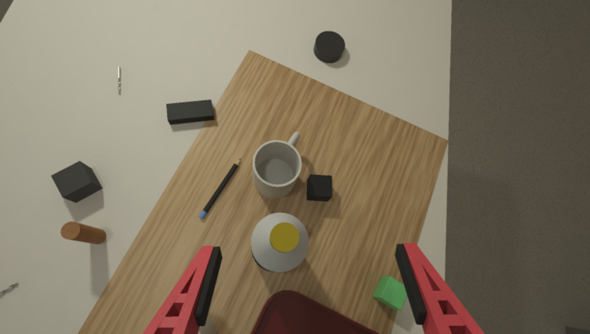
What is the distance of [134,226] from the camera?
1.629 feet

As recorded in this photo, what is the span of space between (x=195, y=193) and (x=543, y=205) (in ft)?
5.855

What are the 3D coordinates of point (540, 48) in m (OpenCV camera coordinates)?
(1.465, -0.707, 1.941)

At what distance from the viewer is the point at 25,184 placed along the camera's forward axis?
0.496 metres

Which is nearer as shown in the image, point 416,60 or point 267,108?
point 267,108

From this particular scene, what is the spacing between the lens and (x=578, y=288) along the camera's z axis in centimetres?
151.6

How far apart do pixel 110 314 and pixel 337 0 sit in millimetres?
690

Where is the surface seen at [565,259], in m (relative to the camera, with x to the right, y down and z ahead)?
(1.291, 0.439, 1.553)

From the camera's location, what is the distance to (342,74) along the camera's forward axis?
626mm

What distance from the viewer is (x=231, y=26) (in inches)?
24.73

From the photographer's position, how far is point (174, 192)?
1.700 feet

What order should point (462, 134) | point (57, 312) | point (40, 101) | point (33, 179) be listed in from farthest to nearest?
point (462, 134) > point (40, 101) > point (33, 179) > point (57, 312)

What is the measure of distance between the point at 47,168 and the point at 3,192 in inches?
2.58

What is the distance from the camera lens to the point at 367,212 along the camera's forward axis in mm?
547

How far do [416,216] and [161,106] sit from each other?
47.6cm

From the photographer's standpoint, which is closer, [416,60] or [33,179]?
[33,179]

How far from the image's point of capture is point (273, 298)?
0.472 metres
